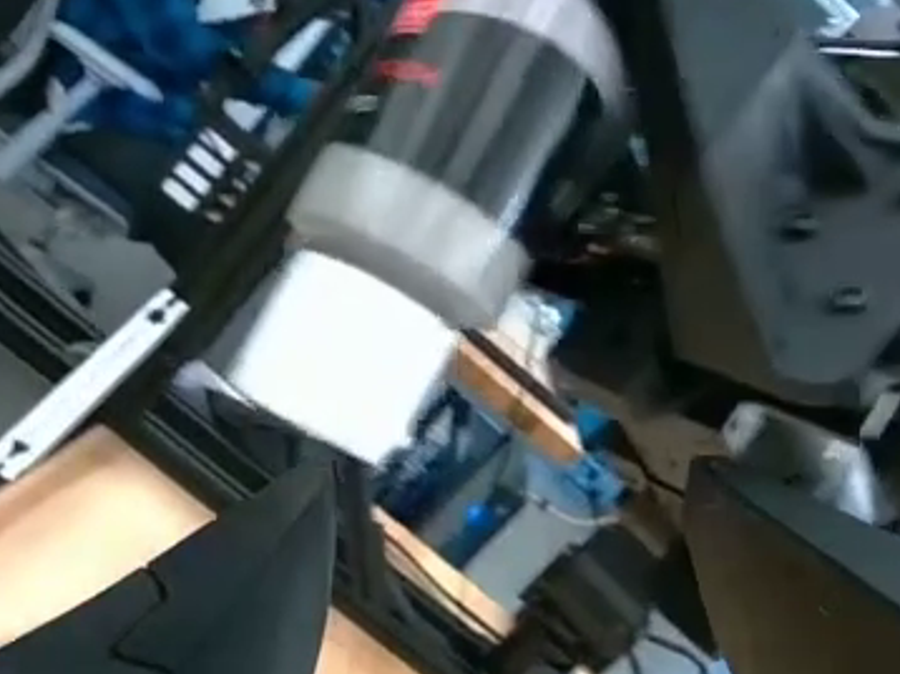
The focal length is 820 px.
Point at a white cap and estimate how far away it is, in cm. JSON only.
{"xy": [343, 355], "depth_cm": 10.7}
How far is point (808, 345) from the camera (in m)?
0.13
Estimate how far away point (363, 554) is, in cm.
58.3
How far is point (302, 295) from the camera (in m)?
0.11
